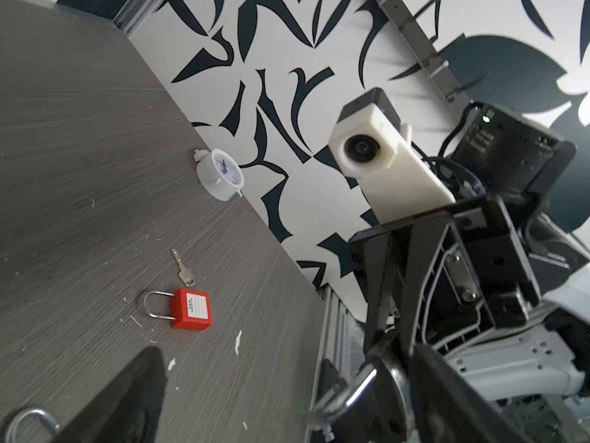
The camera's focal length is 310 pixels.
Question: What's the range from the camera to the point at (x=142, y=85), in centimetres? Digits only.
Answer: 56.3

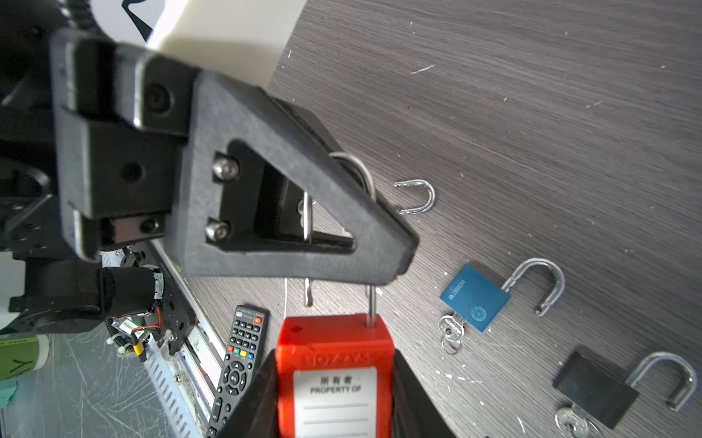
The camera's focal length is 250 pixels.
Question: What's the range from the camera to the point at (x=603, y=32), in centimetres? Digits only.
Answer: 19.2

